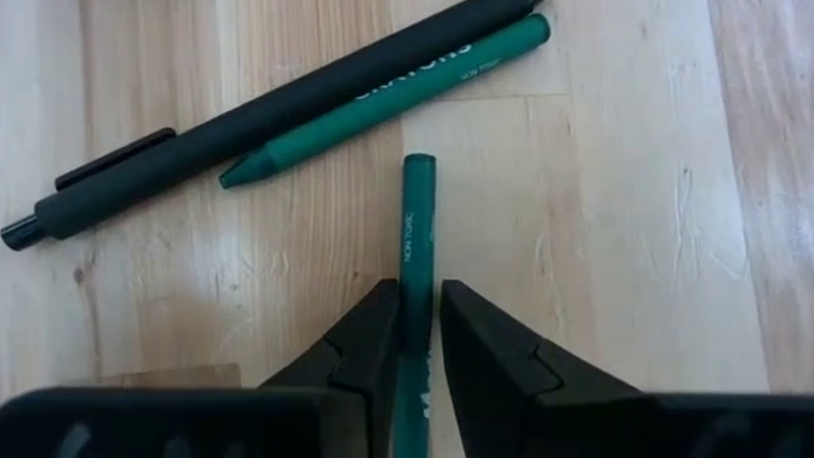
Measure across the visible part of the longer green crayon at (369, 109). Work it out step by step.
True span ~ 7.7 cm
Opposite edges: (220, 183), (548, 22)
Span in the image = sqrt((548 - 220)**2 + (183 - 22)**2) = 365 px
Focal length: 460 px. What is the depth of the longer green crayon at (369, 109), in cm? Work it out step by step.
Distance = focal length * true span / span in the image = 460 * 7.7 / 365 = 9.7 cm
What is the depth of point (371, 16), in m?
0.10
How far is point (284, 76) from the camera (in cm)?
9.5
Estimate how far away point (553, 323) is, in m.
0.10
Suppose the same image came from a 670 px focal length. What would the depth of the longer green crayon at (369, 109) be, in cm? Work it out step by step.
Distance = focal length * true span / span in the image = 670 * 7.7 / 365 = 14.1 cm
